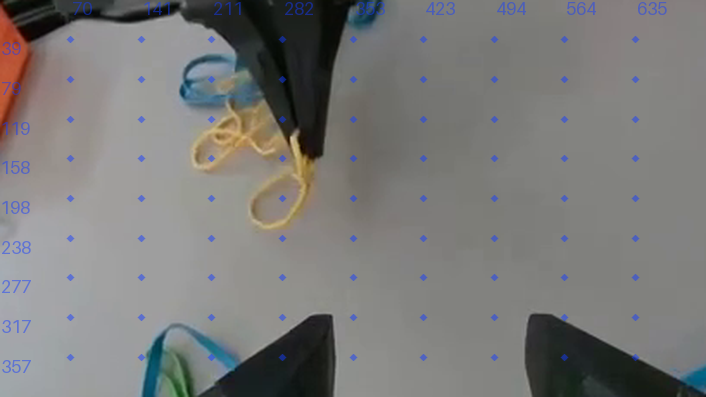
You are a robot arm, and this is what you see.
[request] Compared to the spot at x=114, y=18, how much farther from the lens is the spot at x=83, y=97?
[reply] 20.2 centimetres
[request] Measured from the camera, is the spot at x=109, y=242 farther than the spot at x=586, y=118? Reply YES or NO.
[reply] YES
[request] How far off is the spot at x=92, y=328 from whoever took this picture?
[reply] 31.0 centimetres
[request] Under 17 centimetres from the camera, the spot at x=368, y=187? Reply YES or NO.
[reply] NO
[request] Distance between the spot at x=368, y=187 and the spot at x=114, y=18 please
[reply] 14.0 centimetres
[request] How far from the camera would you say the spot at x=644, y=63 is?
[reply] 27.9 centimetres
